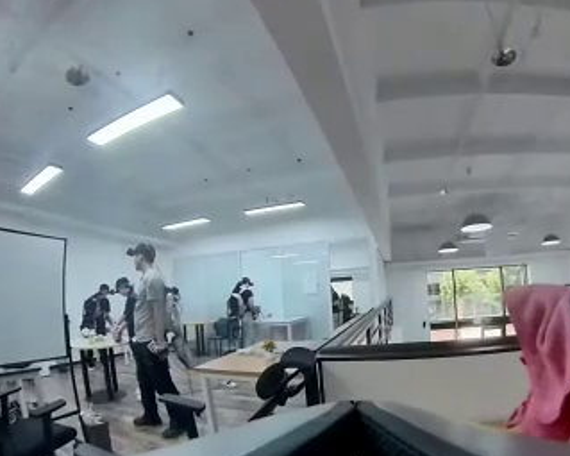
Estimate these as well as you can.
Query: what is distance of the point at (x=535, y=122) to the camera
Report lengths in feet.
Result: Its depth is about 10.2 feet.
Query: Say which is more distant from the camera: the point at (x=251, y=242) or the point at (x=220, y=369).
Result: The point at (x=251, y=242) is more distant.
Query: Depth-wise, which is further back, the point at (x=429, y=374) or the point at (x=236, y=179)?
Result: Probably the point at (x=236, y=179).
